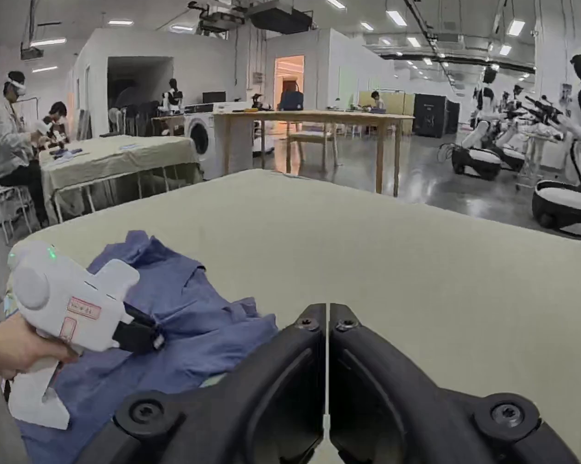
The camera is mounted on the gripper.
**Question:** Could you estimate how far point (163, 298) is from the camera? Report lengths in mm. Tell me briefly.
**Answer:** Looking through the camera, point (163, 298) is about 444 mm away.

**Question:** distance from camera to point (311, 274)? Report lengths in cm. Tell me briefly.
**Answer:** The depth of point (311, 274) is 52.0 cm.

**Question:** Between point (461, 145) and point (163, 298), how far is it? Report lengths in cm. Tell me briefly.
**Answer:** The straight-line distance between point (163, 298) and point (461, 145) is 373.2 cm.

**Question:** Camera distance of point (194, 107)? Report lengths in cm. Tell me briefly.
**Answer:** Relative to the camera, point (194, 107) sits at a depth of 253.3 cm.

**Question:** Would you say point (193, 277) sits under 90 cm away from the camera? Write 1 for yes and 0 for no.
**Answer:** 1

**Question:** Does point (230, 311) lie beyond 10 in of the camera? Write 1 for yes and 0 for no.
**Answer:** 1

